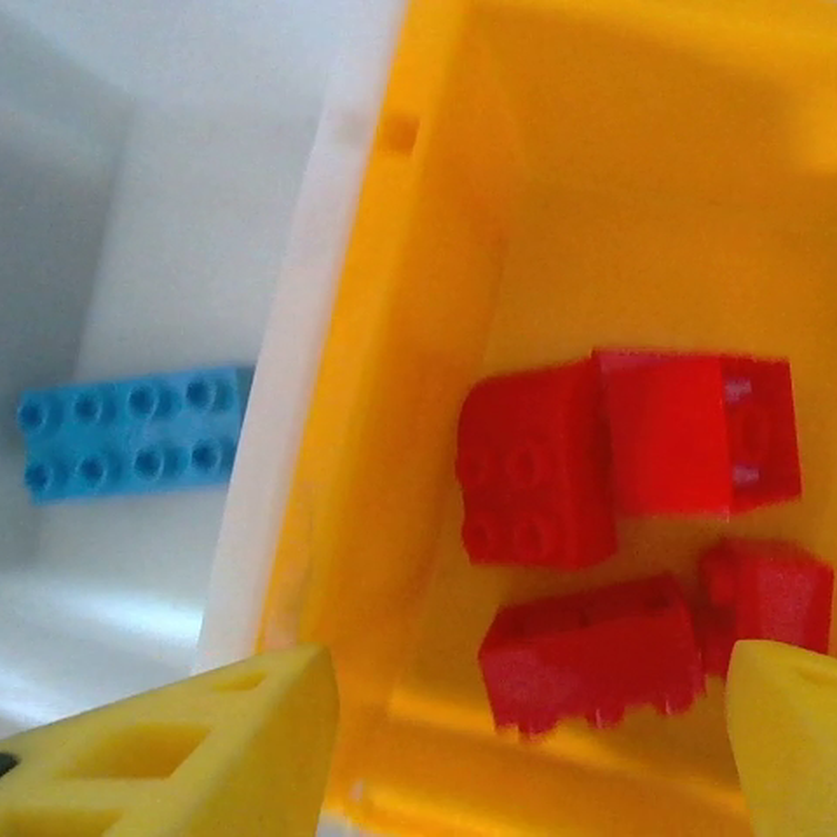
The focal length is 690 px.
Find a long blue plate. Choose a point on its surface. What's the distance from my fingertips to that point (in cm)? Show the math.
Where the fingertips would meet: at (529, 679), depth ≈ 9.3 cm
Long blue plate: at (135, 428), depth ≈ 17.7 cm
Forward = object depth − fingertip depth = 17.7 − 9.3 = 8.4 cm
Right of the fingertips ≈ -10.1 cm
Down from the fingertips ≈ -3.3 cm
Straight-line distance = √(forward² + right² + down²) = √(8.4² + (-10.1)² + (-3.3)²) = 13.5 cm
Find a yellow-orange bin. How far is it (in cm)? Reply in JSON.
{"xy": [701, 210], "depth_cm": 17.3}
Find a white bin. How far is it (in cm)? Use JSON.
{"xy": [91, 210], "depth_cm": 19.4}
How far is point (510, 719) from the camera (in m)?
0.154
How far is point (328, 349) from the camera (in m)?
0.112
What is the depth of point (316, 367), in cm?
11.2
